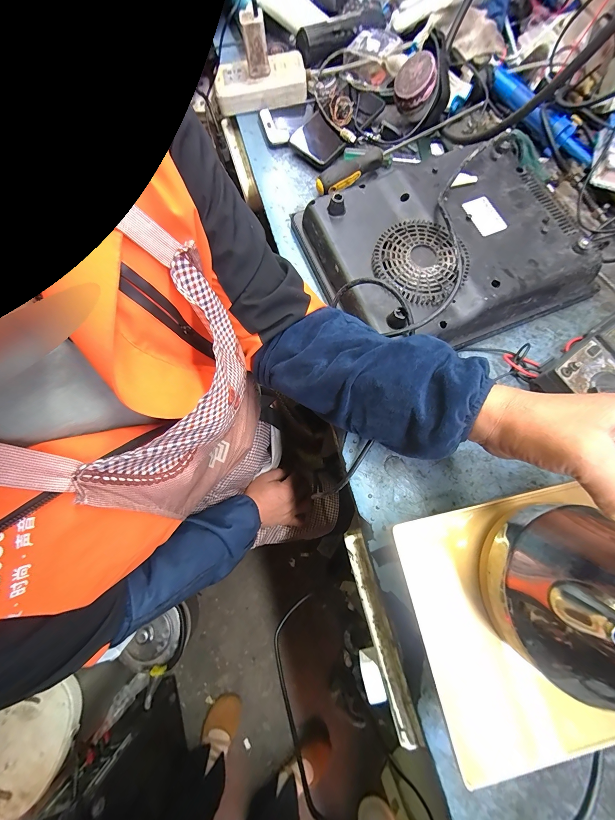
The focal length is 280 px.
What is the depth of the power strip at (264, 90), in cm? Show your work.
Endpoints: (215, 93), (306, 75)
Actual size ≈ 15.3 cm
Size in pixels = √((306 − 215)² + (93 − 75)²) = 93 px
Distance from the camera = focal length × actual size / size in pixels = 280 × 15.3 / 93 = 46.1 cm
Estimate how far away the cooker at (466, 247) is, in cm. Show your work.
Endpoints: (325, 296), (559, 204)
Actual size ≈ 33.6 cm
Size in pixels = √((559 − 325)² + (296 − 204)²) = 251 px
Distance from the camera = focal length × actual size / size in pixels = 280 × 33.6 / 251 = 37.5 cm
